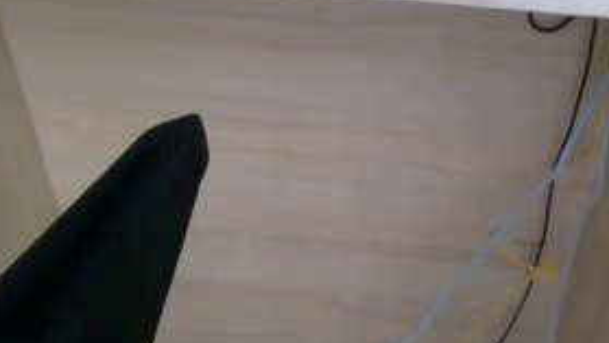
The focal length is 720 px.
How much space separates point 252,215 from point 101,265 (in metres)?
0.87

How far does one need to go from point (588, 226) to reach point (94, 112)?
614 mm

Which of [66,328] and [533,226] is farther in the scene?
[533,226]

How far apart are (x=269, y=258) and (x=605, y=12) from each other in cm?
76.9

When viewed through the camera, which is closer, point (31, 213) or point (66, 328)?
point (66, 328)

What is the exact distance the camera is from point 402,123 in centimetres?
83.9

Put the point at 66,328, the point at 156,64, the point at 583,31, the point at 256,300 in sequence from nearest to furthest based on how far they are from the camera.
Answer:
1. the point at 66,328
2. the point at 583,31
3. the point at 156,64
4. the point at 256,300

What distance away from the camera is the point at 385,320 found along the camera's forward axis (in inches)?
41.12

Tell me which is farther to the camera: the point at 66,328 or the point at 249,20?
the point at 249,20

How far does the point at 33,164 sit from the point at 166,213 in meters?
0.89

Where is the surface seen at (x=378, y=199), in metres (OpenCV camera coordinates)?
(0.095, 0.038, 0.912)

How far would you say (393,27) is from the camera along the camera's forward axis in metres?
0.77

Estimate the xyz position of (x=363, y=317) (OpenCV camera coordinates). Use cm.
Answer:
(8.7, 21.6, 104.9)

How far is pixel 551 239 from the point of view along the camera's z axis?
895mm

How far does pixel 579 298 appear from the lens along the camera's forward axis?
0.86 meters

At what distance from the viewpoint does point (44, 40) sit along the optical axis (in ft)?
2.81

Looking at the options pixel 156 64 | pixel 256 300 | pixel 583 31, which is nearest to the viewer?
pixel 583 31

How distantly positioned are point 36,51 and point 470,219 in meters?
0.55

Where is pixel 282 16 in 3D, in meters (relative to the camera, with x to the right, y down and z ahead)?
(-0.022, -0.167, 0.788)

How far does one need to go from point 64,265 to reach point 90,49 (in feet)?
2.61

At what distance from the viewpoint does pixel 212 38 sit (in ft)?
2.68

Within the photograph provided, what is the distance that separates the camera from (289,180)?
0.92m

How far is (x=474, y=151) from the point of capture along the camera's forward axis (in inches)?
33.12
